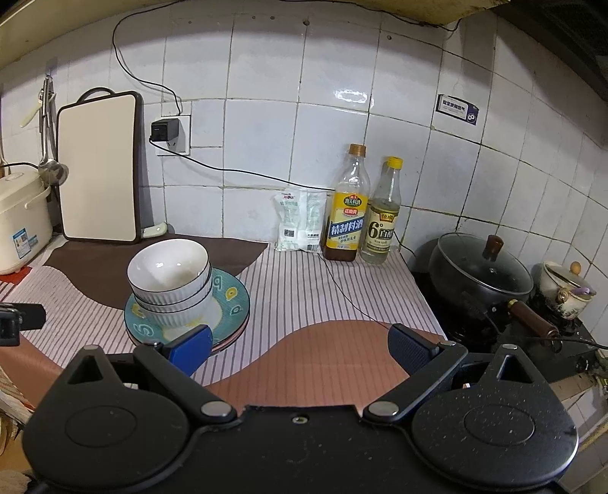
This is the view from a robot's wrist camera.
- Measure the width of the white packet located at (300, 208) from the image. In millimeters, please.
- ~97 millimeters
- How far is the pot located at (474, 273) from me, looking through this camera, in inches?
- ~18.5 inches
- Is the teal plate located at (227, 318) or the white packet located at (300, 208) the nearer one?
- the teal plate
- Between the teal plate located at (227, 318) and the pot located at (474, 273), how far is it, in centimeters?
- ~45.4 centimeters
